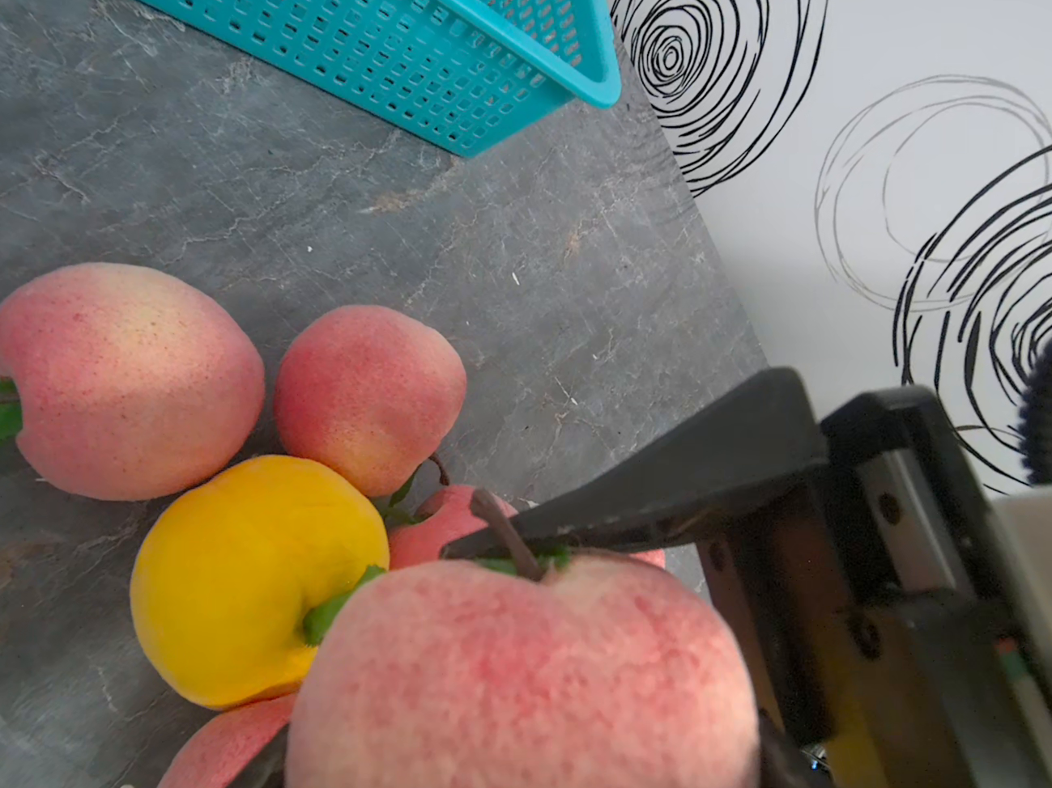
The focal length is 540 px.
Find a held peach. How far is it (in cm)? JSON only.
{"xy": [522, 736], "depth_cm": 6.8}
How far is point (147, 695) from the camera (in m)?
0.19
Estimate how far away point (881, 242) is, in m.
0.57
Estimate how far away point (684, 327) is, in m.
0.52
